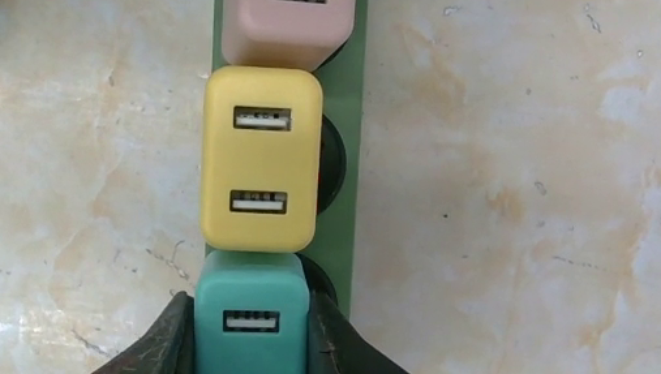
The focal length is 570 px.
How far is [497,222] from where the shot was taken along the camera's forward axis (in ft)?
0.693

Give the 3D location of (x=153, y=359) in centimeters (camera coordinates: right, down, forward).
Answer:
(-3.0, 2.9, 9.1)

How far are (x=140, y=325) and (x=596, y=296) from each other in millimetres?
169

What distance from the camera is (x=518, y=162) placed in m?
0.212

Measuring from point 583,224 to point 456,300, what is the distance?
0.179ft

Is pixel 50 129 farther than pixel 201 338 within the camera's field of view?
Yes

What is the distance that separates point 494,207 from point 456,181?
17 millimetres

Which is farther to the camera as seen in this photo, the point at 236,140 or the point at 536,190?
the point at 536,190

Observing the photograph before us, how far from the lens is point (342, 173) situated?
166 mm

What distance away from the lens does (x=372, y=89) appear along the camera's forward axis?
7.96 inches

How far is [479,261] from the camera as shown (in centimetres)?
21.1

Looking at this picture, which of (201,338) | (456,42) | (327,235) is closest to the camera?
(201,338)

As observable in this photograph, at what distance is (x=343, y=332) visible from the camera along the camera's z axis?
0.108m

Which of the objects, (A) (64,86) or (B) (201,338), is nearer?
(B) (201,338)

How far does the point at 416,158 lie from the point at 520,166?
3.9cm

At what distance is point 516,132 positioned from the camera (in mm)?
211

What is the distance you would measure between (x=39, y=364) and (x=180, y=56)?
0.119m

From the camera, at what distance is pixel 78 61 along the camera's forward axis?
186 millimetres

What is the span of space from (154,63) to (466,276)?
0.134 metres

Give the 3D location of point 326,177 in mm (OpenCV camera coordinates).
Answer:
(-2, -2, 166)

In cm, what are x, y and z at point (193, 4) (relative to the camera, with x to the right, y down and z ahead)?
(-4.7, -6.2, 19.2)

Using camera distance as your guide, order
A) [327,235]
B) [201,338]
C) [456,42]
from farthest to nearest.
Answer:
[456,42], [327,235], [201,338]

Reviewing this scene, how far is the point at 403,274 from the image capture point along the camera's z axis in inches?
8.13
